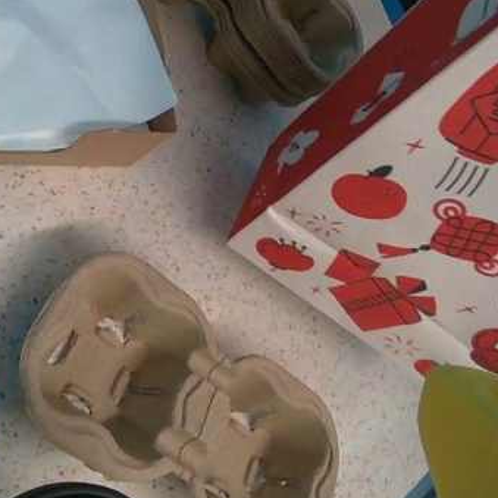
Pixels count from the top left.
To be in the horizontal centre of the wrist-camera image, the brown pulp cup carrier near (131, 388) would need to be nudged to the right.
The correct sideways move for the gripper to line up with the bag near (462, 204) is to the right.
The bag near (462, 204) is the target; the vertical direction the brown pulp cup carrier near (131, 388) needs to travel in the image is up.
